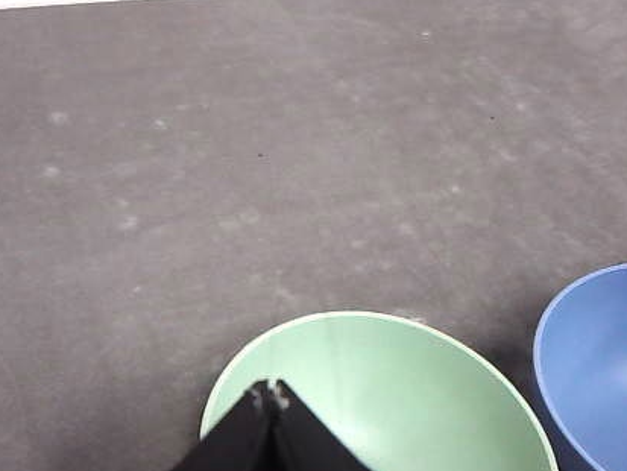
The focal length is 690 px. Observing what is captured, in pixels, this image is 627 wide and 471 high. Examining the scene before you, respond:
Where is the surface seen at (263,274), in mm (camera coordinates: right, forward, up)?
(-34, 469, -27)

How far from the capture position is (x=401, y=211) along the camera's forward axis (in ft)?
1.771

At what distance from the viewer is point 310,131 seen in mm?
609

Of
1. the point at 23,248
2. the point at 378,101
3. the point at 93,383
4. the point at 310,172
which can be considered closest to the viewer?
the point at 93,383

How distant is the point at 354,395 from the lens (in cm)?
36.4

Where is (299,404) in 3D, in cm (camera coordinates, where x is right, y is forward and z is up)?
(-0.2, 11.5, -2.9)

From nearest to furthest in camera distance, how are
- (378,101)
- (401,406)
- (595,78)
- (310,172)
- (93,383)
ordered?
(401,406) → (93,383) → (310,172) → (378,101) → (595,78)

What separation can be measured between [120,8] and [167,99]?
0.189 m

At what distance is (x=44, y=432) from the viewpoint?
35.8 cm

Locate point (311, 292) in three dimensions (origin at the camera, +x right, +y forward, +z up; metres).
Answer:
(-0.001, 0.462, -0.038)

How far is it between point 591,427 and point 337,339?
16.2cm

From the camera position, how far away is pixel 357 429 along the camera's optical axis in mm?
366

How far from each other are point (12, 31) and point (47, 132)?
186 mm

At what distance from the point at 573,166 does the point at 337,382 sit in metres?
0.360

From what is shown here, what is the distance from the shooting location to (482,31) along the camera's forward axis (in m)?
0.801

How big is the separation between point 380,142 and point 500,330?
0.716 feet

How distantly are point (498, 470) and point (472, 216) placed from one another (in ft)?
0.860

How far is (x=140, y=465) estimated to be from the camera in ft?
1.153

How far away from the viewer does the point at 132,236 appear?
480 millimetres

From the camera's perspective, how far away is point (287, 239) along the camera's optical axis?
1.639 ft

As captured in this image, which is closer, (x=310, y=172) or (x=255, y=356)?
(x=255, y=356)

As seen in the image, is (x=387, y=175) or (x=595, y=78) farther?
(x=595, y=78)
